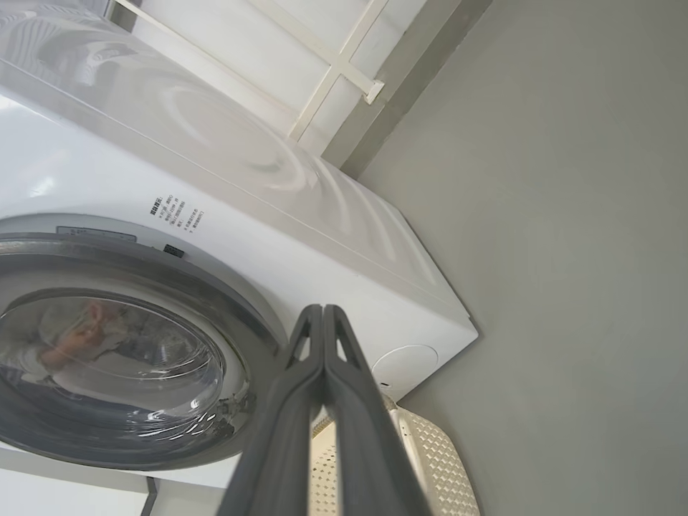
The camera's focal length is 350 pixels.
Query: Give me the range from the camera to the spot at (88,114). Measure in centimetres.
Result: About 29.1 centimetres.
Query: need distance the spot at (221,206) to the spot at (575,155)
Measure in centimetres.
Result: About 50.1 centimetres.
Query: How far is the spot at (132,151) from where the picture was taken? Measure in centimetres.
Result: About 29.6 centimetres.
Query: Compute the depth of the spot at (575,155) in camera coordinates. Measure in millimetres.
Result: About 525 millimetres.
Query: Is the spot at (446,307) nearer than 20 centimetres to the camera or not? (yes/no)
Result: No.
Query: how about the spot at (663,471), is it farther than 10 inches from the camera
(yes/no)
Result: Yes.
